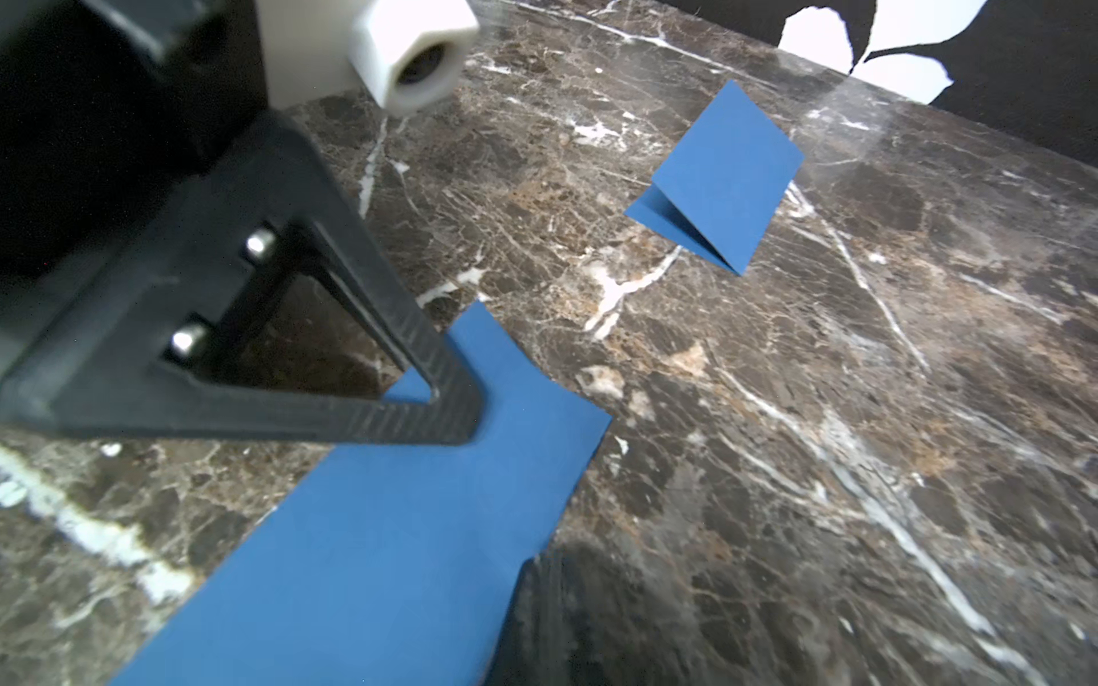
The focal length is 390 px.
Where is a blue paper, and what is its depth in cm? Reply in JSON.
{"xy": [711, 201], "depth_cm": 17.9}
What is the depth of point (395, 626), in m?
0.090
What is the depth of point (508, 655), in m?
0.063
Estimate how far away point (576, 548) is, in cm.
10.7
